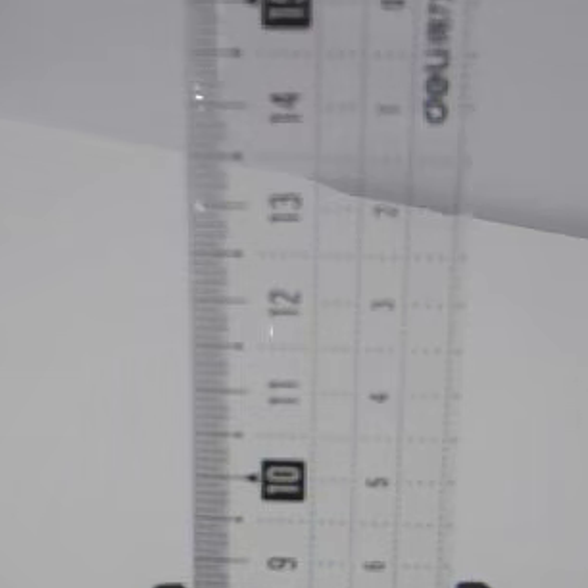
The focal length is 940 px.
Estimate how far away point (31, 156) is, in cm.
84.8
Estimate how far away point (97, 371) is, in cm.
52.2
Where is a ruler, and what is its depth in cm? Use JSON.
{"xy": [333, 89], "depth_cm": 10.2}
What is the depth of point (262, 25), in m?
0.10
